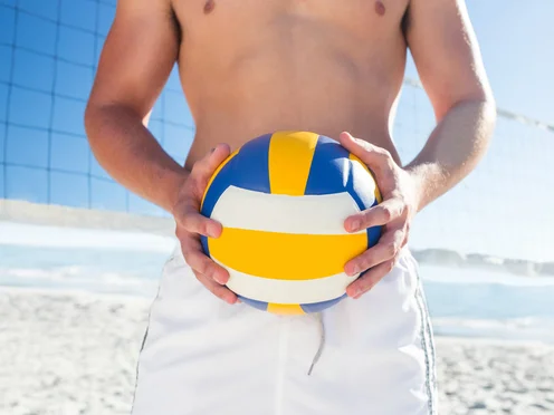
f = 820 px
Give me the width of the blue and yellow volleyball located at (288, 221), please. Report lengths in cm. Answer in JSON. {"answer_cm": 21.0}
